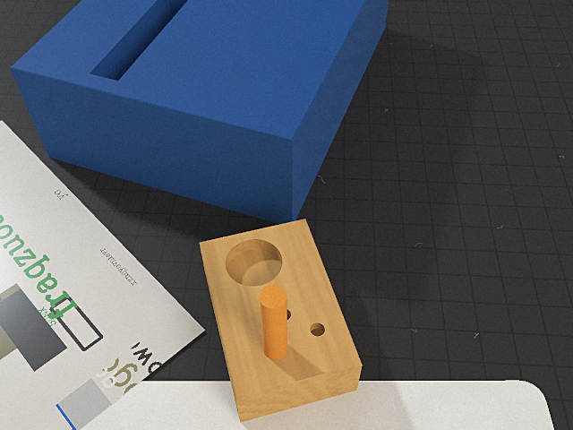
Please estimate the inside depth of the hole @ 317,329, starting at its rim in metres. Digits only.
0.005
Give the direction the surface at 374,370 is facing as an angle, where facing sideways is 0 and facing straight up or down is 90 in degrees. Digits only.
90
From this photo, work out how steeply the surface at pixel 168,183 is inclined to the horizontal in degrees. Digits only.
90
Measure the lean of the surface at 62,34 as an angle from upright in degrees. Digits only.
90
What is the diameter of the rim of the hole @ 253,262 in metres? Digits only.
0.027
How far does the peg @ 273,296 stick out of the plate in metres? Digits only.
0.042
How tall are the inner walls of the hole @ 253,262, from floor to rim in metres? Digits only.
0.008
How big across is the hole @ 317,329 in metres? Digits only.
0.007
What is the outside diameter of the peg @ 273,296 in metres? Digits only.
0.010
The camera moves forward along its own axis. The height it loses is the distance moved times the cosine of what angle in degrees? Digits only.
39
